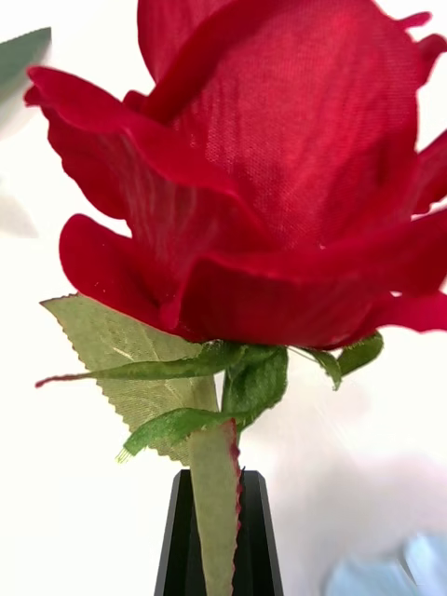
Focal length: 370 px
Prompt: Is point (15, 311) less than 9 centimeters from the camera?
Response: nope

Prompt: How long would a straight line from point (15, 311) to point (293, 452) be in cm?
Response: 14.6 centimeters

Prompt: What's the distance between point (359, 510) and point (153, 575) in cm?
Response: 9.5 centimeters

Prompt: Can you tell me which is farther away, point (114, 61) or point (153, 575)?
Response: point (114, 61)

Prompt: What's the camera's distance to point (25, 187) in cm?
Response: 18.3 centimeters

